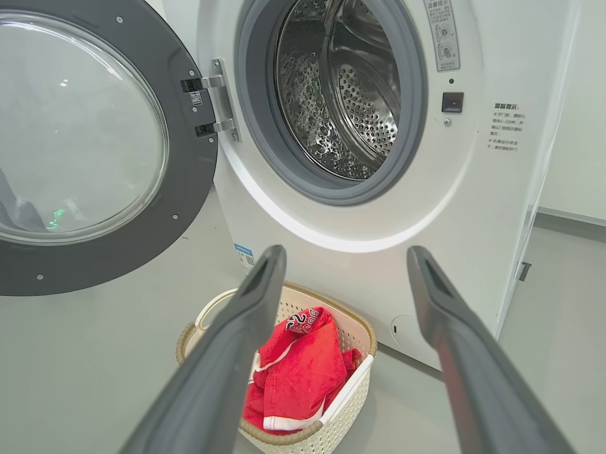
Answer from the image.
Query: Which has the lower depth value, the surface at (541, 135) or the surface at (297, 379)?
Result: the surface at (541, 135)
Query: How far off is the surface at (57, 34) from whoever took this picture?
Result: 386 millimetres
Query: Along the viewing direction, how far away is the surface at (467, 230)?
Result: 363 millimetres
